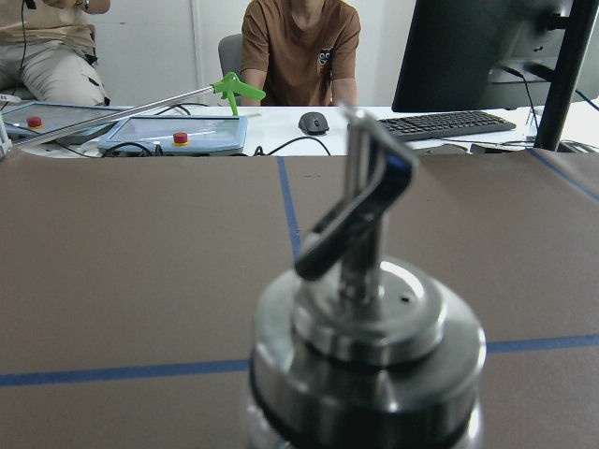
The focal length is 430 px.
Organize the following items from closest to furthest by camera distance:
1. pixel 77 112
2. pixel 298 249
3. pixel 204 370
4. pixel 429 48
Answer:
1. pixel 204 370
2. pixel 298 249
3. pixel 429 48
4. pixel 77 112

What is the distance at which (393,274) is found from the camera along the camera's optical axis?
17.3cm

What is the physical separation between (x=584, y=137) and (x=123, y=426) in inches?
50.76

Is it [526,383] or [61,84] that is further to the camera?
[61,84]

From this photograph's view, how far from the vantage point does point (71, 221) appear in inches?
18.06

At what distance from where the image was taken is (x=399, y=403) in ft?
0.472

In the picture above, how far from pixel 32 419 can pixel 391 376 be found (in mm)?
228

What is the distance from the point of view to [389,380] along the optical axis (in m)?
0.148

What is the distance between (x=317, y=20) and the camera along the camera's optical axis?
1.444 metres

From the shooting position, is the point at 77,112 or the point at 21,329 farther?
the point at 77,112

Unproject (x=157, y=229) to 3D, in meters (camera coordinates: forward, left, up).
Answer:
(0.450, 0.149, -0.007)

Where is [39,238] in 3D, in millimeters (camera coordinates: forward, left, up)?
(427, 258, -16)

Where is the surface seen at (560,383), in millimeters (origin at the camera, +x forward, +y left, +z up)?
(294, -177, -109)

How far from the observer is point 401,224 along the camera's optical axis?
1.583 feet

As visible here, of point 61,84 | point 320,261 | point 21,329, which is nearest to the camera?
point 320,261

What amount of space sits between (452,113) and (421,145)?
0.263 m

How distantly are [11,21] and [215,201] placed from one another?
1.376 m

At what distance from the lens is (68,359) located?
0.971 feet

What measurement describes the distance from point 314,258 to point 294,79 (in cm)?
147.4

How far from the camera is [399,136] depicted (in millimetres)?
1034

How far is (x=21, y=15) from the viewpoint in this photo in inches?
55.21

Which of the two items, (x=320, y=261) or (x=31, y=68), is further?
(x=31, y=68)

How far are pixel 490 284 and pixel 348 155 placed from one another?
0.296 m
